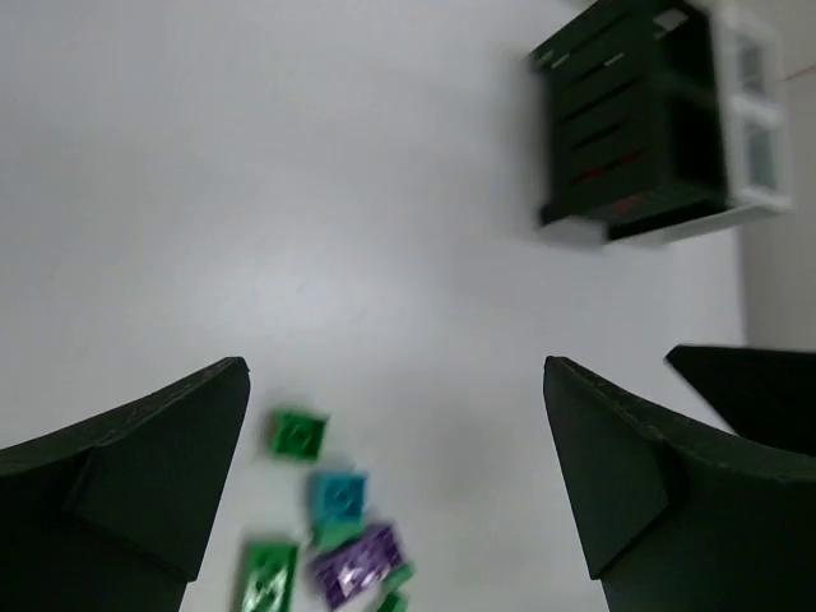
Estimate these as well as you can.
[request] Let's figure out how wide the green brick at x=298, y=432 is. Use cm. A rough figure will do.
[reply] The estimated width of the green brick at x=298, y=432 is 3 cm.
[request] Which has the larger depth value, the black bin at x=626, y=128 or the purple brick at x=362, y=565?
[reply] Of the pair the black bin at x=626, y=128 and the purple brick at x=362, y=565, the one farther out is the black bin.
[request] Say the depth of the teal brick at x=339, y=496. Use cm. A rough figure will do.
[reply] The estimated depth of the teal brick at x=339, y=496 from the camera is 34 cm.
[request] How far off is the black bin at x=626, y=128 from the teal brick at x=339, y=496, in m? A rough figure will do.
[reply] The real-world distance between the teal brick at x=339, y=496 and the black bin at x=626, y=128 is approximately 0.37 m.
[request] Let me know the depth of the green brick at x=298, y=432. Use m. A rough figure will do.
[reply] The green brick at x=298, y=432 is at a depth of 0.33 m.
